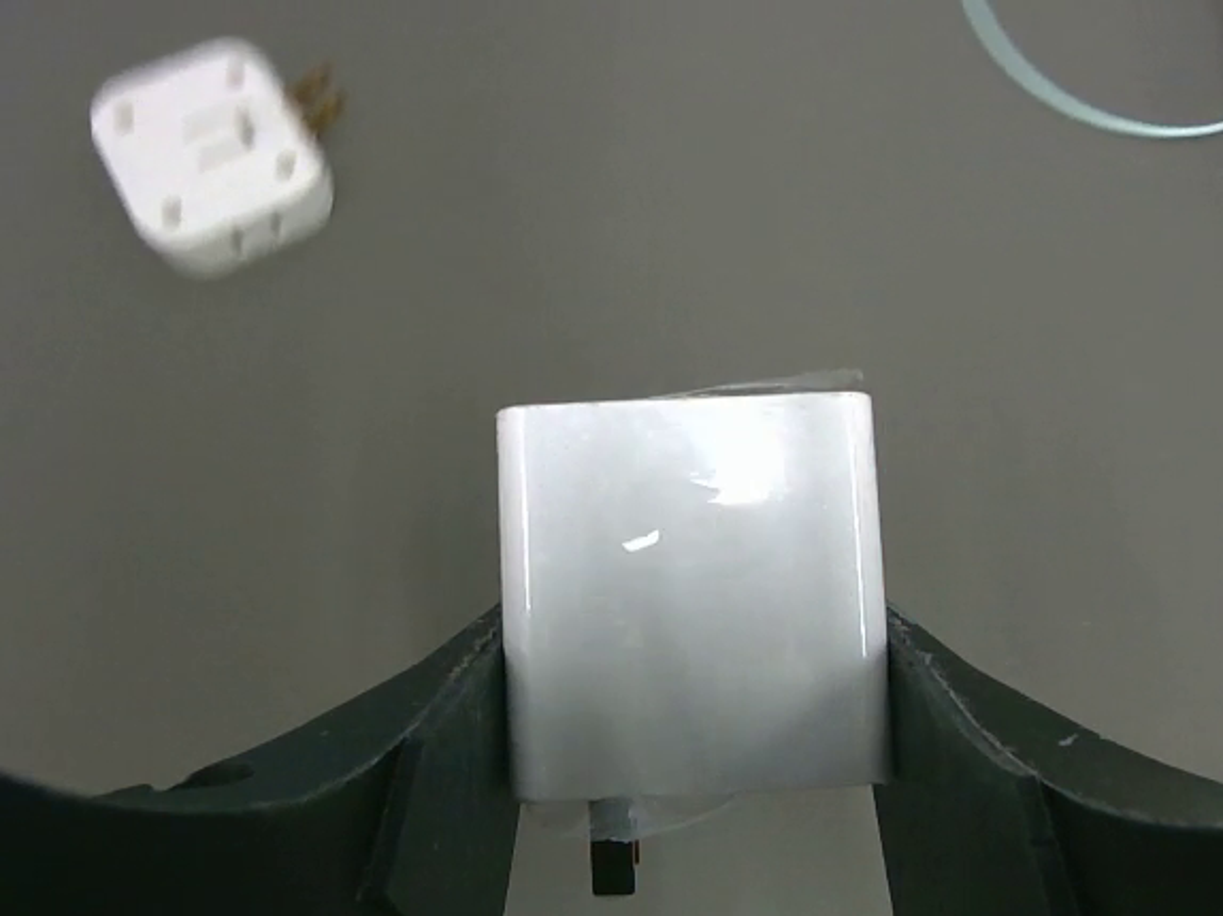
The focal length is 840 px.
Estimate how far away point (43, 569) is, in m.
0.23
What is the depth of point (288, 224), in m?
0.26
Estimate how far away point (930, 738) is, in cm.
10.4
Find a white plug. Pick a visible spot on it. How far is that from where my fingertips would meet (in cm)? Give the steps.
Where the fingertips would meet: at (698, 620), depth ~ 14.9 cm
White plug: at (216, 165), depth ~ 24.9 cm
Forward = object depth - fingertip depth = 24.9 - 14.9 = 10.0 cm
Right of the fingertips ~ -14.5 cm
Down from the fingertips ~ -12.4 cm
Straight-line distance = sqrt(forward**2 + right**2 + down**2) = sqrt(10.0**2 + (-14.5)**2 + (-12.4)**2) = 21.5 cm
